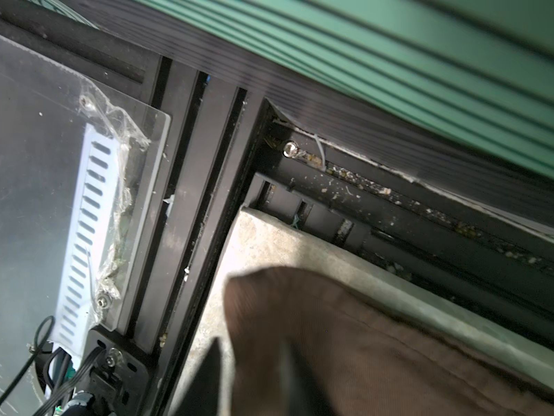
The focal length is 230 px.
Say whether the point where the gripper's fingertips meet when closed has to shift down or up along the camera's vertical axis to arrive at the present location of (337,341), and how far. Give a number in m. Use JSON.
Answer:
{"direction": "down", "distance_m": 0.023}

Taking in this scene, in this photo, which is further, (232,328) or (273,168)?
(273,168)

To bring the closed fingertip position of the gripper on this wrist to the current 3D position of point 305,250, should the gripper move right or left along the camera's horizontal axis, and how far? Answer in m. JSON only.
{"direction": "right", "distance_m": 0.029}

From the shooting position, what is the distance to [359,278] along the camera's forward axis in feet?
0.491

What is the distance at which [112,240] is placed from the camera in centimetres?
17.9

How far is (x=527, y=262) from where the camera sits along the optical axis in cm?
18.1

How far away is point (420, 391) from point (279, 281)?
3.68 inches

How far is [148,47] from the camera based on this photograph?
0.485 ft

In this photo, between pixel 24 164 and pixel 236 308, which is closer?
pixel 236 308

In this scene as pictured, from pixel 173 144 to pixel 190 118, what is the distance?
2.1cm

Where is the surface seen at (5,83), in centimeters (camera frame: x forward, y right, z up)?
(17.9, -23.5, 10.2)

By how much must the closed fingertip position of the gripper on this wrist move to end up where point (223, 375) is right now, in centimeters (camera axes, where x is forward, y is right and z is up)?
(7.7, -2.9, -6.5)

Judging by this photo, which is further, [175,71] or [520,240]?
[520,240]

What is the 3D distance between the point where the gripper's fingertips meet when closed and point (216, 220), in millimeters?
89

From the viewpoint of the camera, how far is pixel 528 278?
0.593 feet

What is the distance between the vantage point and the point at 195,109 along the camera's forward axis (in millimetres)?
155

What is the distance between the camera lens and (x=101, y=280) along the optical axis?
18.4 centimetres

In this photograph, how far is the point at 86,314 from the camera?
0.199 meters

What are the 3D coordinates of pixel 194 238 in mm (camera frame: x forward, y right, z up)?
(168, -63, -21)

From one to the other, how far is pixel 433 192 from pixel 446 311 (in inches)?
3.03

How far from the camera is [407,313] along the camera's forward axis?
0.148 metres

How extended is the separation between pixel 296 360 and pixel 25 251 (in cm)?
28.7

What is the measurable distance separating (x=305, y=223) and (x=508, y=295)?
0.484ft

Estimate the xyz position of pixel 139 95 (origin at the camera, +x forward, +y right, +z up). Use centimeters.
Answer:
(15.7, -9.8, 7.5)

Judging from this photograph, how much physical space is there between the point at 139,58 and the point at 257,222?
0.441ft
